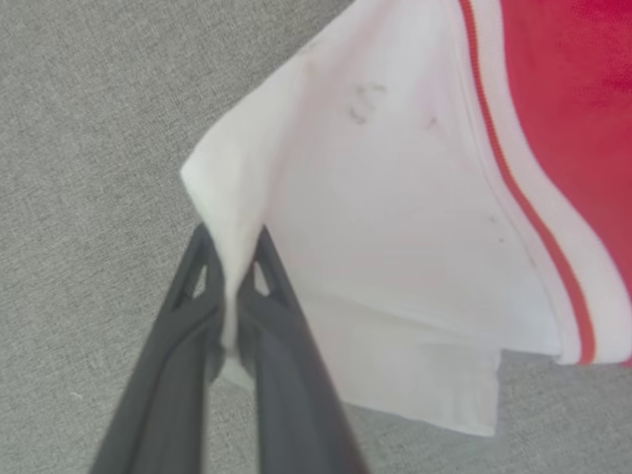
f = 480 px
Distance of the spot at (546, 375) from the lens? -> around 0.190m
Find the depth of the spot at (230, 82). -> around 0.188m
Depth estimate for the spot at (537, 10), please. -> around 0.170m
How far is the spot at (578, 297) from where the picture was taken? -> around 0.174m
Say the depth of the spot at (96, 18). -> around 0.193m
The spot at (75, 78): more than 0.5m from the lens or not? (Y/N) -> N
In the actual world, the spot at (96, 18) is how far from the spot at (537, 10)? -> around 0.174m
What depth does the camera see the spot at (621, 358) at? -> around 0.180m
